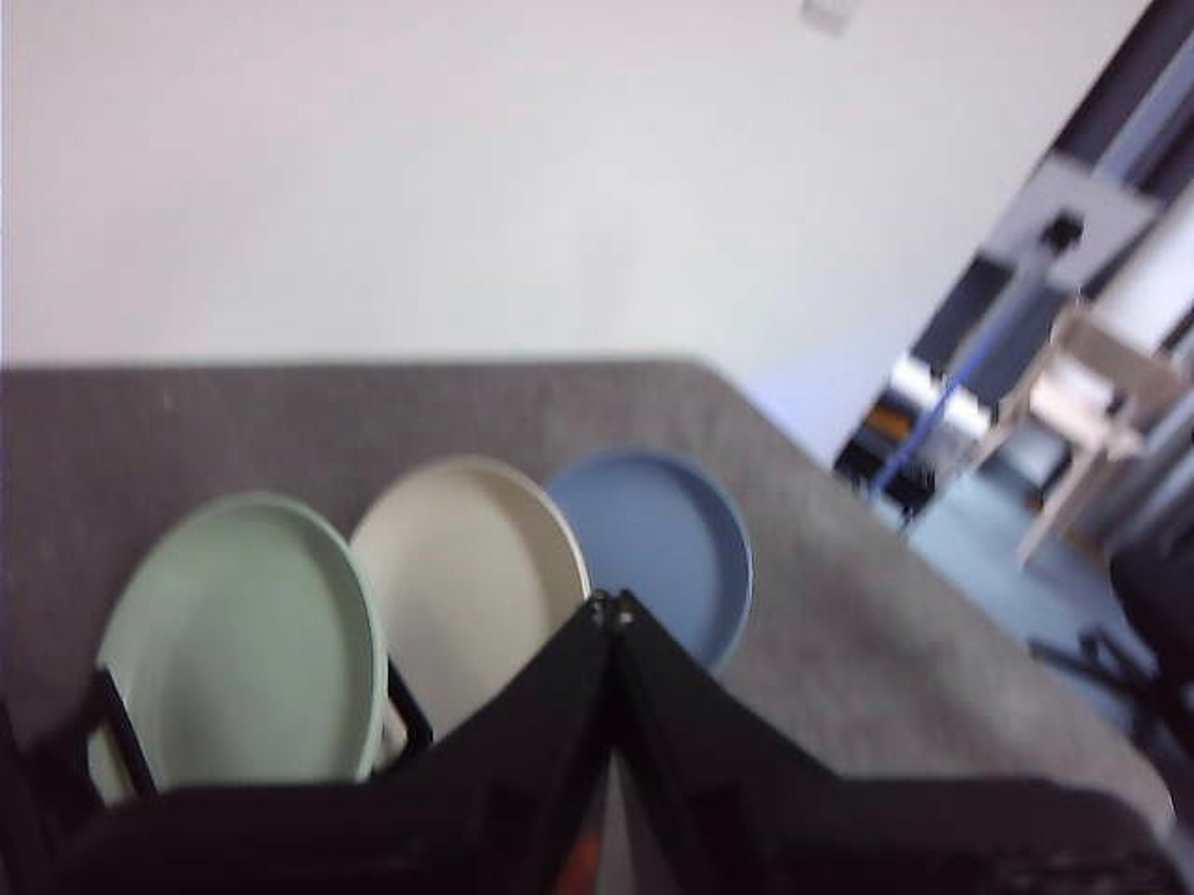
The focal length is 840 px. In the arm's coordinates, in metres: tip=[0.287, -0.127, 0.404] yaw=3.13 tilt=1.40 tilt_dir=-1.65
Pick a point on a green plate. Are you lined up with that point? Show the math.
Green plate: pixel (245, 644)
Spot straight below the gripper: below the image
Offset right in the image ≈ -0.097 m
Offset up in the image ≈ 0.238 m
Image right, in the arm's axes = (cos(yaw), sin(yaw)) = (cos(3.13), sin(3.13)) = (-1.000, 0.012)
Image up, in the arm's axes = (-sin(yaw), cos(yaw)) = (-0.012, -1.000)
Move = offset right × image right + offset up × image up = -0.097 × (-1.000, 0.012) + 0.238 × (-0.012, -1.000) = (0.094, -0.239) m
New position = tip + move = (0.287, -0.127) + (0.094, -0.239) = (0.381, -0.366) m
Distance to move = √(0.094² + (-0.239)²) = 0.257 m
Lined up (within 0.02 m)? 0.257 ≥ 0.02, so no
